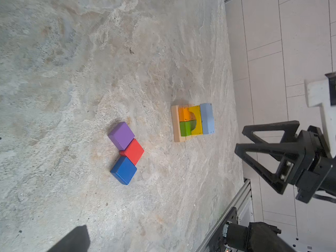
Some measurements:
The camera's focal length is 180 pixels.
The tower at <193, 122> — depth? Tell me briefly. The camera sees the tower at <193, 122> at a depth of 385 mm.
Left of the end effector or right of it, where's the tower at <193, 122>? Tell me briefly. With the gripper as reference, the tower at <193, 122> sits to the right.
